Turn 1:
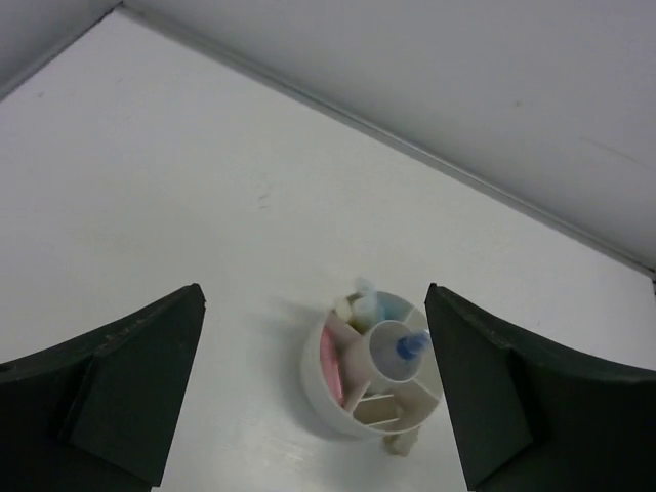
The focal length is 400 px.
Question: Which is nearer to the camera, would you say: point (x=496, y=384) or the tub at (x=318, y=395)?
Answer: point (x=496, y=384)

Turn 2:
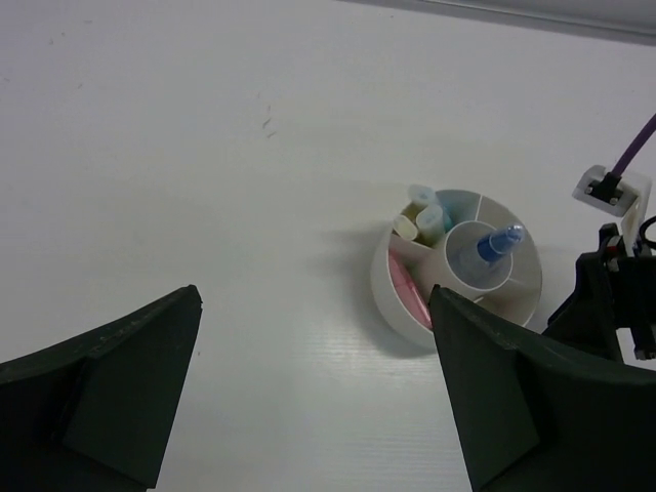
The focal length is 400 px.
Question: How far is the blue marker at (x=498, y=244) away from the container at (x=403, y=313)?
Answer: ~97 millimeters

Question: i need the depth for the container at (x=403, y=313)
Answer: ~348 millimeters

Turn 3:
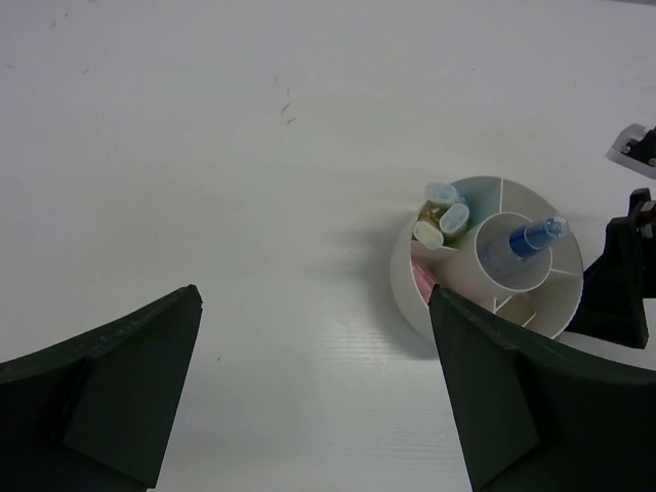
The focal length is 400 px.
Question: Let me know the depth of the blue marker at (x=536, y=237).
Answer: ~285 millimeters

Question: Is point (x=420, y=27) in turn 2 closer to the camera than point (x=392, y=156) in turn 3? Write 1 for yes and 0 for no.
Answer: 0

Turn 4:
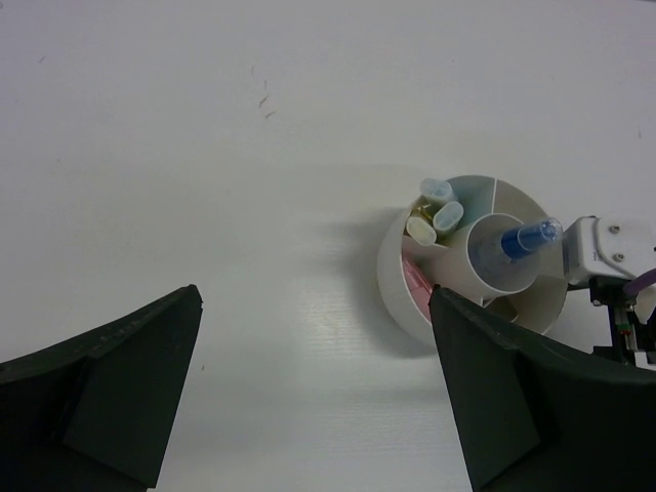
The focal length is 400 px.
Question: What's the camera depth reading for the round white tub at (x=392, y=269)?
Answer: ~339 millimeters

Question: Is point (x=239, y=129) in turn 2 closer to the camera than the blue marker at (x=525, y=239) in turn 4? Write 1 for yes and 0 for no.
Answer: 0

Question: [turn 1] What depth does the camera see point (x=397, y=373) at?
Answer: ~403 millimeters

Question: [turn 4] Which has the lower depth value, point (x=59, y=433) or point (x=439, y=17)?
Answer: point (x=59, y=433)

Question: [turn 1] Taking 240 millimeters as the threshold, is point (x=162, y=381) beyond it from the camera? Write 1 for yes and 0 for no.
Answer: 0

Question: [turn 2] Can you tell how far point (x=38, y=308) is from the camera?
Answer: ~384 millimeters

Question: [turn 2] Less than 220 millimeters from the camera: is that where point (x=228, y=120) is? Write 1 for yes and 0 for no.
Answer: 0

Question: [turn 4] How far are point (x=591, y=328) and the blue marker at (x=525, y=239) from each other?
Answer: ~219 millimeters

